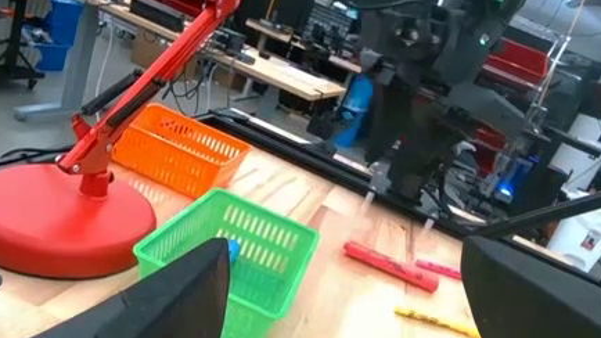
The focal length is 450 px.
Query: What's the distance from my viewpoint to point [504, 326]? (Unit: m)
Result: 0.087 m.
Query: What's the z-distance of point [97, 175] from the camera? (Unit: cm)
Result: 39.8 cm.
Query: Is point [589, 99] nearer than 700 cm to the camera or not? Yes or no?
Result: Yes.
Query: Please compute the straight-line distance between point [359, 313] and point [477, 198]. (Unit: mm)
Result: 4508 mm.
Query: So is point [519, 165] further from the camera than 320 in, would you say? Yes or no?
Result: No.
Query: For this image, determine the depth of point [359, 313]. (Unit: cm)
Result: 43.9 cm.
